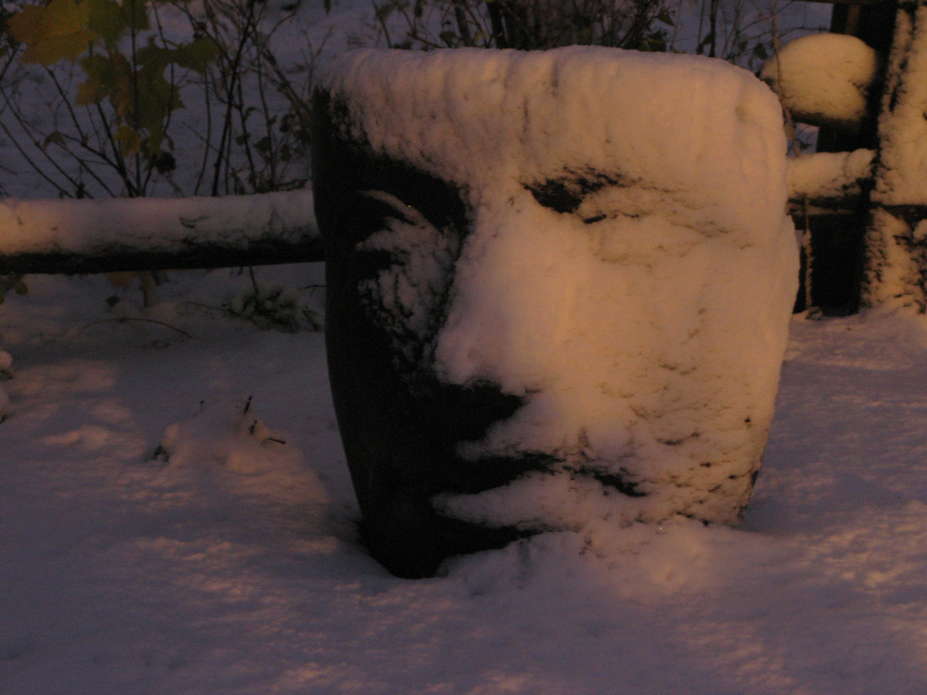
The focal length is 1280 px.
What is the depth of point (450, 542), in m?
1.80
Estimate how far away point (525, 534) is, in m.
1.76
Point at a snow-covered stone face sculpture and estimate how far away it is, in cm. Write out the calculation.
Position in the image: (551, 288)
Endpoints: (506, 540), (587, 51)
Apparent span = √((587 - 506)² + (540 - 51)²) = 496 px
Physical span ≈ 67.0 cm
Distance = focal length × physical span / apparent span = 1280 × 67.0 / 496 = 172.9 cm
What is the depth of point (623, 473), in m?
1.76
